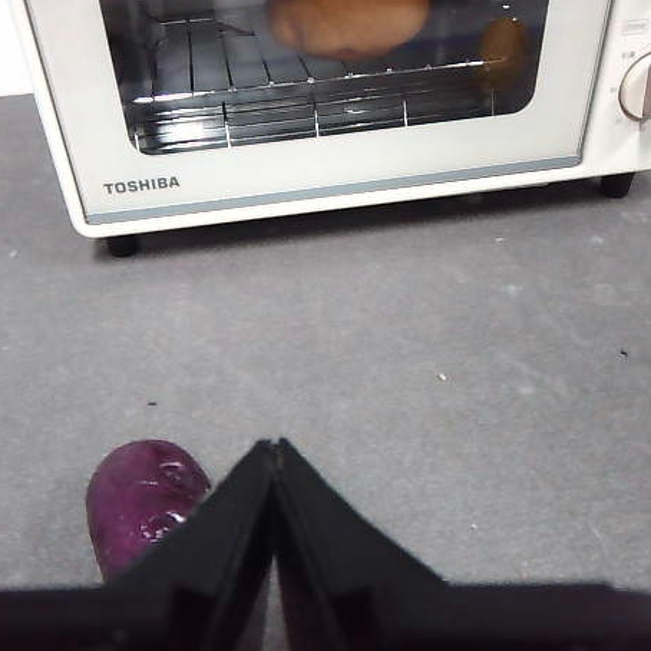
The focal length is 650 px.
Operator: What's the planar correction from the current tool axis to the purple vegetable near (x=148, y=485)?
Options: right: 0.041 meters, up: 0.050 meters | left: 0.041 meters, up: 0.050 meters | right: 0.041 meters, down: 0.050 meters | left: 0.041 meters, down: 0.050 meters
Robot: left: 0.041 meters, down: 0.050 meters
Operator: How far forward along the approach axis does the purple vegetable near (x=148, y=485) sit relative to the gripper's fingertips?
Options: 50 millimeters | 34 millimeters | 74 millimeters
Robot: 74 millimeters
